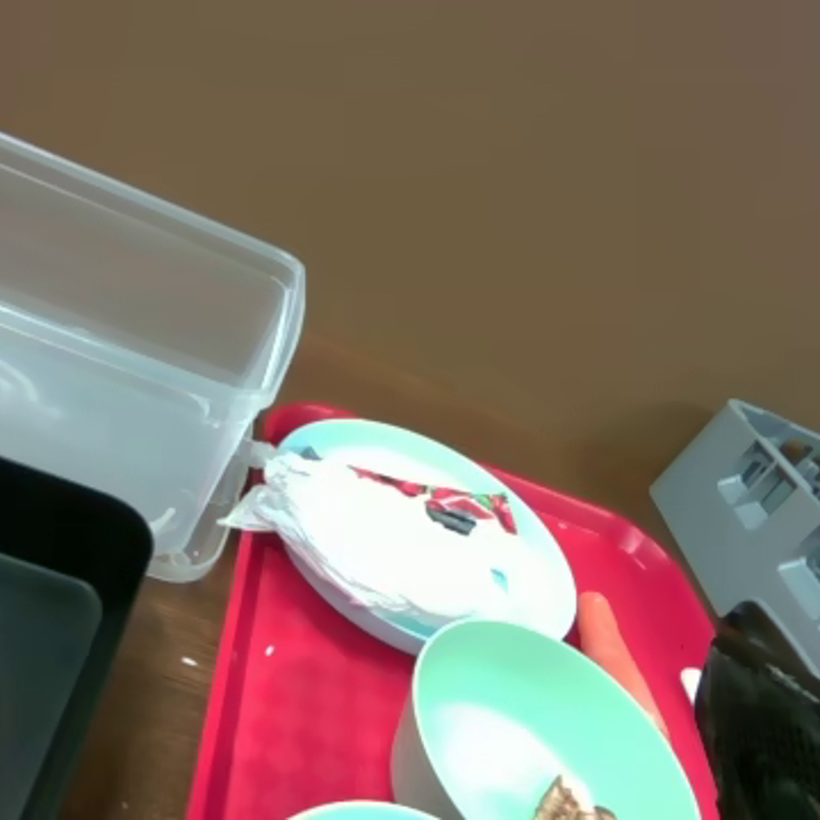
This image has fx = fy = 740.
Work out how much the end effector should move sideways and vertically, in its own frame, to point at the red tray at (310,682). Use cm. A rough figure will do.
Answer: left: 1 cm, down: 17 cm
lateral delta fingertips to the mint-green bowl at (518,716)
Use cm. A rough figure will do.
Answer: right: 8 cm
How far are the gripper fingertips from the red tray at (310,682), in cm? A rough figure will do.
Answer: 23 cm
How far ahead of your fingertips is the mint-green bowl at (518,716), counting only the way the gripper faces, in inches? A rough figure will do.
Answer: 7 in
